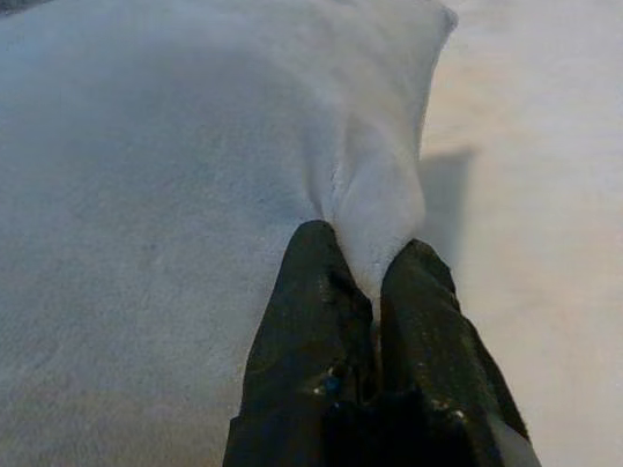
Query: How far does the camera sit from the surface at column 16, row 440?
Result: 7.9 centimetres
Query: How far away from the viewer does the surface at column 206, row 362 sit?
Result: 8.5 centimetres
Query: Who is nearer to the camera, the surface at column 8, row 260 or the surface at column 127, row 106?
Result: the surface at column 8, row 260
Query: I want to know how far the surface at column 324, row 318 is from the camera.
Result: 6.7 centimetres
Query: Please tell me the depth of the surface at column 509, row 177 as seen from the camera.
Result: 34.9 centimetres
Query: please estimate depth for the surface at column 585, row 200
Result: 30.5 centimetres
